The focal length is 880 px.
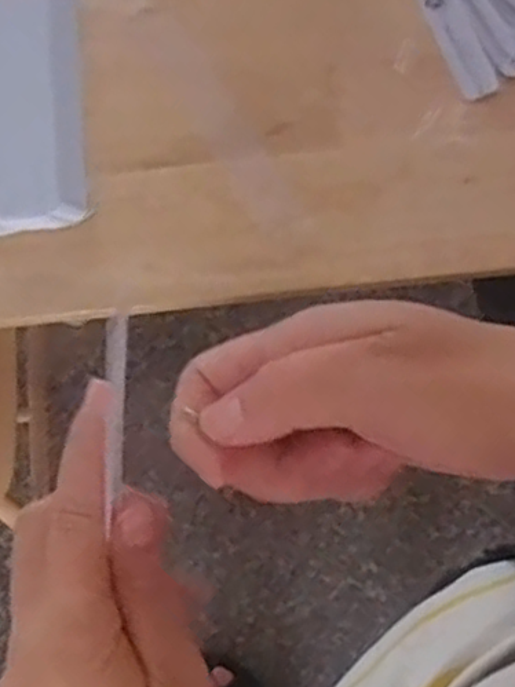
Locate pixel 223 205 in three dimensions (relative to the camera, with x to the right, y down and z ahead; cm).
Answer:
(-2.5, -10.3, 66.1)

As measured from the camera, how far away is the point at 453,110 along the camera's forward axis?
2.279 ft

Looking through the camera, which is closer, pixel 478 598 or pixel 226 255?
pixel 478 598

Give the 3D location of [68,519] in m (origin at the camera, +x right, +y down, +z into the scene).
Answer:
(-0.055, 0.051, 0.252)

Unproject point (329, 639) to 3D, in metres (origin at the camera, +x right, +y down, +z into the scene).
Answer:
(0.100, 0.412, 1.209)

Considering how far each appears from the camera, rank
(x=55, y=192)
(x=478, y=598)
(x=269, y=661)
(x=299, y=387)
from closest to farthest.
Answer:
1. (x=299, y=387)
2. (x=478, y=598)
3. (x=55, y=192)
4. (x=269, y=661)

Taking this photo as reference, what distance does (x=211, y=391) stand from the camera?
0.264 metres

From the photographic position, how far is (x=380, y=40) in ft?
2.350

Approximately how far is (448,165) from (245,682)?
31.61 inches

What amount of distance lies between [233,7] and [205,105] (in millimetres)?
90

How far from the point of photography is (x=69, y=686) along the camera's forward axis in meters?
0.248

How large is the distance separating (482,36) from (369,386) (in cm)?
55.0

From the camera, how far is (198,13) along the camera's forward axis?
28.31 inches

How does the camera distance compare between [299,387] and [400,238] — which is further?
[400,238]

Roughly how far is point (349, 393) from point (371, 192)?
0.459 meters

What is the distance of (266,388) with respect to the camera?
0.246m

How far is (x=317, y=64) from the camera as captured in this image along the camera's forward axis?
0.711 m

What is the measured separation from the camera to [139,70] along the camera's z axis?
0.715 metres

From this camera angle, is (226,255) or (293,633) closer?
(226,255)

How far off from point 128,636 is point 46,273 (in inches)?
17.04

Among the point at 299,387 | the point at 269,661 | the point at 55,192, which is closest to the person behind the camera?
the point at 299,387

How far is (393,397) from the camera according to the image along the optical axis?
245 mm

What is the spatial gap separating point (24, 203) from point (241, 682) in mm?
798
